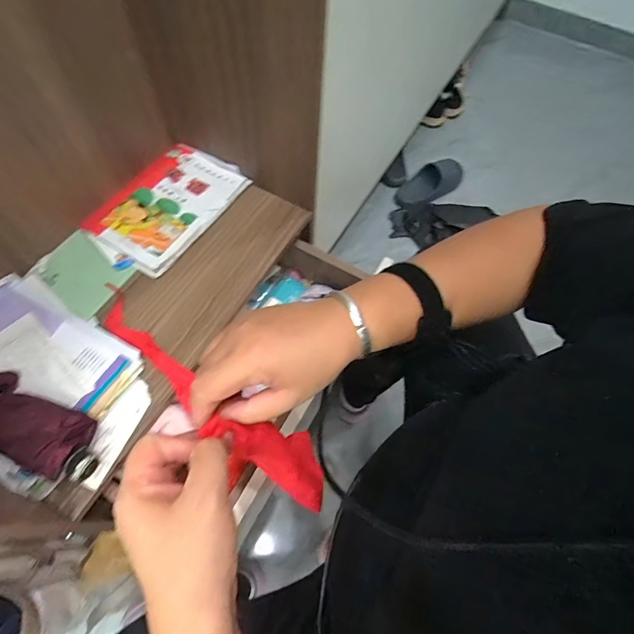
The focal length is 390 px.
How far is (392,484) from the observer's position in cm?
41.5

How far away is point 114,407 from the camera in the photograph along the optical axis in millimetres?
551

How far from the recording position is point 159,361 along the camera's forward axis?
59.2cm

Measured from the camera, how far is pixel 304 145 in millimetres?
690

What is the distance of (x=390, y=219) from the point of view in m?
1.24

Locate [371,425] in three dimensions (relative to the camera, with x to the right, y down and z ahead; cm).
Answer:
(13.0, 25.9, 92.5)

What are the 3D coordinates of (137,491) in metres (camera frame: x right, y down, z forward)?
(-0.109, 0.106, 0.237)

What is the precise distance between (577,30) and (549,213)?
2047 millimetres

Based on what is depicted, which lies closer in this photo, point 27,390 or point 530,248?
point 530,248

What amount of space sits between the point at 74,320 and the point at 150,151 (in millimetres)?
375

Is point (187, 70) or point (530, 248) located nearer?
point (530, 248)

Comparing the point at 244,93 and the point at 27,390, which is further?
the point at 244,93

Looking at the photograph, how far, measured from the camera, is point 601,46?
6.055 ft

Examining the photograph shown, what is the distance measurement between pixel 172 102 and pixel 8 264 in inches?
14.96

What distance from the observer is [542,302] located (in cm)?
35.5

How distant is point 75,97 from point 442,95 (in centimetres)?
122.3

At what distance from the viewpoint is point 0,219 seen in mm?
569

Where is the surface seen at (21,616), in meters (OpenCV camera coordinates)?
(-0.323, 0.329, 0.428)

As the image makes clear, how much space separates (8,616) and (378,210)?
118.5 centimetres

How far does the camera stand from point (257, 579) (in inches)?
31.22

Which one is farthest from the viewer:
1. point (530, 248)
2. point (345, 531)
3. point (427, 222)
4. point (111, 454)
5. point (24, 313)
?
point (427, 222)

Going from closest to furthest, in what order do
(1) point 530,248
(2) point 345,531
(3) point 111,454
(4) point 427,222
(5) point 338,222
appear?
(1) point 530,248, (2) point 345,531, (3) point 111,454, (5) point 338,222, (4) point 427,222

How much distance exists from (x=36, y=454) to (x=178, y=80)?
1.923 feet
